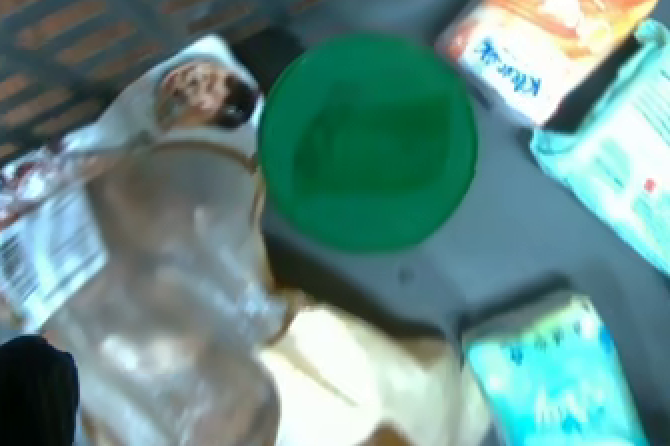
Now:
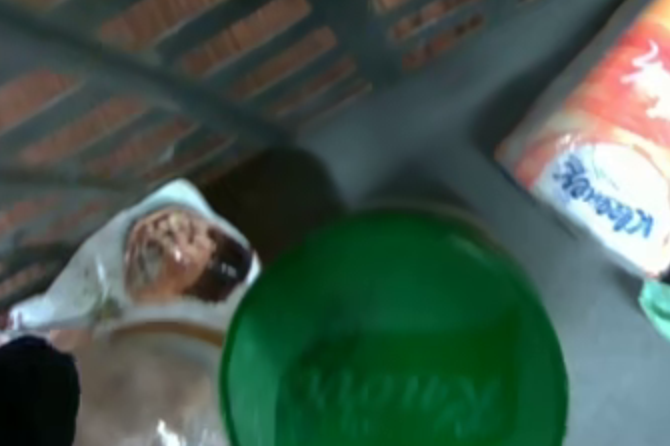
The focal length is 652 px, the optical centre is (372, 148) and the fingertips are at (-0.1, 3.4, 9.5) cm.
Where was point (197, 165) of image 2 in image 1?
[221, 27]
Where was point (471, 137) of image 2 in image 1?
[418, 30]
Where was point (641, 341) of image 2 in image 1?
[528, 183]
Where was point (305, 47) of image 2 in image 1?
out of view
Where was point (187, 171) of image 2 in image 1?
[214, 30]
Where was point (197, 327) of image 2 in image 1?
[215, 145]
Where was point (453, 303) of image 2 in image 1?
[409, 88]
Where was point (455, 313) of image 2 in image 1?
[409, 94]
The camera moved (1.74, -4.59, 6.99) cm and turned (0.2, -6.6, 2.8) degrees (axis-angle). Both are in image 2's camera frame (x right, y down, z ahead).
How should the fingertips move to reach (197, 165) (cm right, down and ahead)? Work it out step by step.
Same point in image 1: (221, 27)
Lens distortion: small
Corrected for the turn = (221, 27) rotated by (-0.2, 6.6, -2.8) degrees = (293, 37)
Disparity in y = 37 - 165 = -128 px
Pixels from centre = 37 - 148 = -111 px
Depth = (focal length × move down - pixels from centre × move ahead) / disparity = (652 × (-4.59) - (-111) × 6.99) / (-128) = (-2992.68 - (-775.89)) / (-128) = -2216.79 / (-128) = 17.3 cm
Right of the camera = (x - centre x) × depth / focal length = (197 - 372) × 17.3 / 652 = -4.6 cm
Down from the camera = (y - centre y) × depth / focal length = (165 - 148) × 17.3 / 652 = 0.5 cm
Offset = (right, down, depth) - fingertips = (-4.6, 0.5, 17.3) - (-0.1, 3.4, 9.5) = (-4.5, -2.9, 7.8) cm
Between the fingers? no
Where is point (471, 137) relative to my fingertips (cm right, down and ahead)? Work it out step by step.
Same point in image 1: (418, 30)
Lens distortion: small
Corrected for the turn = (418, 30) rotated by (-0.2, 6.6, -2.8) degrees = (488, 27)
Disparity in y = 27 - 137 = -110 px
Pixels from centre = 27 - 148 = -121 px
Depth = (focal length × move down - pixels from centre × move ahead) / disparity = (652 × (-4.59) - (-121) × 6.99) / (-110) = (-2992.68 - (-845.79)) / (-110) = -2146.89 / (-110) = 19.5 cm
Right of the camera = (x - centre x) × depth / focal length = (471 - 372) × 19.5 / 652 = 3.0 cm
Down from the camera = (y - centre y) × depth / focal length = (137 - 148) × 19.5 / 652 = -0.3 cm
Offset = (right, down, depth) - fingertips = (3.0, -0.3, 19.5) - (-0.1, 3.4, 9.5) = (3.1, -3.7, 10.0) cm
Between the fingers? no
